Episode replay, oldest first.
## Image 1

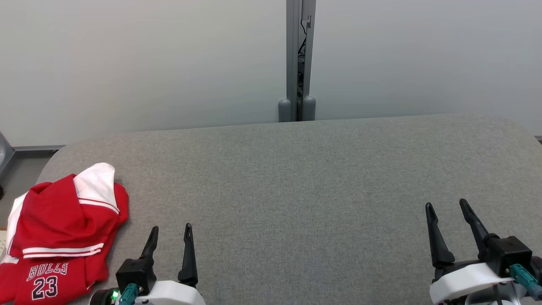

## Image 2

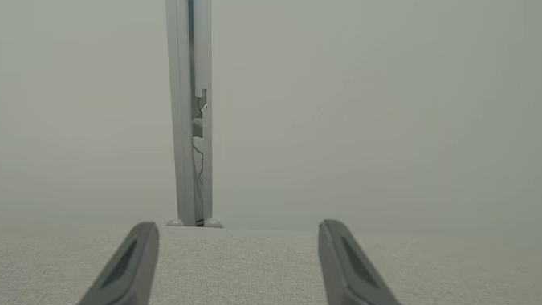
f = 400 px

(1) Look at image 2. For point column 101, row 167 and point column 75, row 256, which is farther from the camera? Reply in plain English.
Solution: Ranking point column 101, row 167 and point column 75, row 256 by depth, the farther comes out as point column 101, row 167.
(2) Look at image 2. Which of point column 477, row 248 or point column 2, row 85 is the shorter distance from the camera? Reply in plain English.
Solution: Between point column 2, row 85 and point column 477, row 248, the nearer to the camera turns out to be point column 477, row 248.
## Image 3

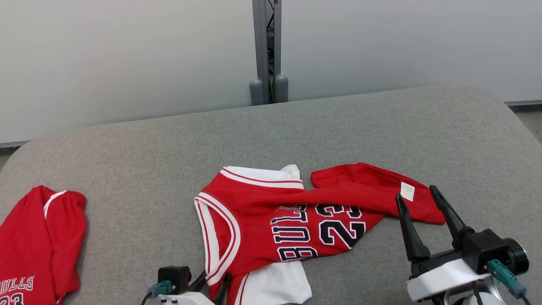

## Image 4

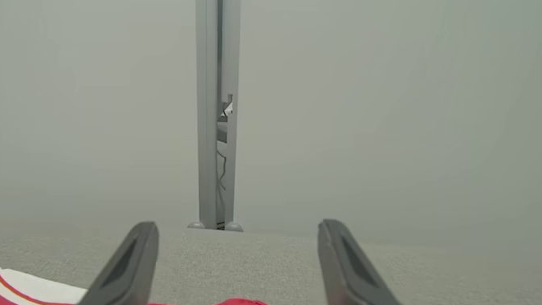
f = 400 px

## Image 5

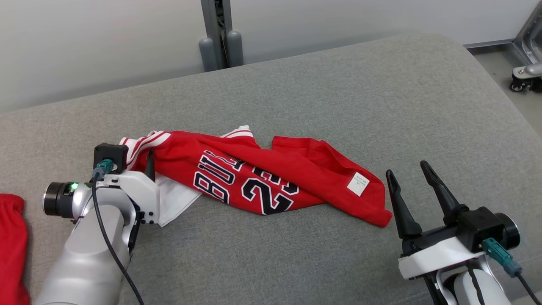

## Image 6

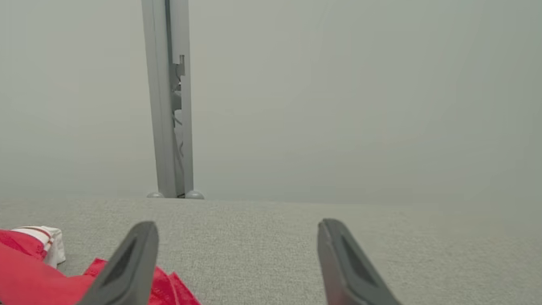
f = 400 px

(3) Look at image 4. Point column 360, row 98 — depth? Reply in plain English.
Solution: The scene depth at point column 360, row 98 is 72.0 centimetres.
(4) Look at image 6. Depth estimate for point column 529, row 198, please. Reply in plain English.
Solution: Measured from the camera, point column 529, row 198 is 79.1 centimetres away.
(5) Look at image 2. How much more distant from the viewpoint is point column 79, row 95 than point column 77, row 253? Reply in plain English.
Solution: Compared with point column 77, row 253, point column 79, row 95 is farther from the lens by 30.6 centimetres.
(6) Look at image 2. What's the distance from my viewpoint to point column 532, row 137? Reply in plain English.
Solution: From the lens, point column 532, row 137 is about 73.4 centimetres away.
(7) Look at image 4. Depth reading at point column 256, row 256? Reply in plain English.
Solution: The distance from the camera to point column 256, row 256 is 44.0 centimetres.
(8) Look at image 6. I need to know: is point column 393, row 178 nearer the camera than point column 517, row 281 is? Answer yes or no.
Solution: no
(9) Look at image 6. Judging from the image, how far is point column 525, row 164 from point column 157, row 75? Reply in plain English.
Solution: A string stretched from point column 525, row 164 to point column 157, row 75 would measure 68.3 centimetres.
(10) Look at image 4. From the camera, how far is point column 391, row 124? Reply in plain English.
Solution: The z-distance from the camera to point column 391, row 124 is 72.9 centimetres.
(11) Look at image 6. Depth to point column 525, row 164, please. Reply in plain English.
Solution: From the lens, point column 525, row 164 is about 76.4 centimetres away.
